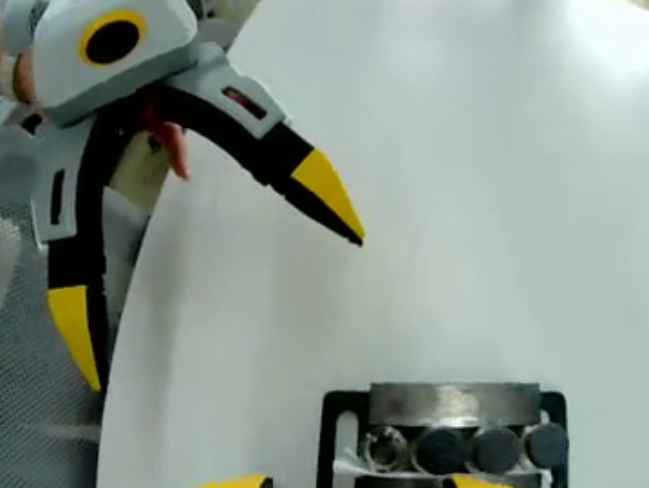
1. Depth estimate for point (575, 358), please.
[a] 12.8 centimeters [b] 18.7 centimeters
[b] 18.7 centimeters
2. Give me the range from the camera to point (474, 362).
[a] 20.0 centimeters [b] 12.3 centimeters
[a] 20.0 centimeters
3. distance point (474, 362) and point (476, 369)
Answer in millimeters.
4 millimeters
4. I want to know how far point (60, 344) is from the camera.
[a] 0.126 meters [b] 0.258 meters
[b] 0.258 meters
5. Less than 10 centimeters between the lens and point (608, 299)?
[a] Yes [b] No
[b] No
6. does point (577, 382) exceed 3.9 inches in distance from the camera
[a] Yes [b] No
[a] Yes
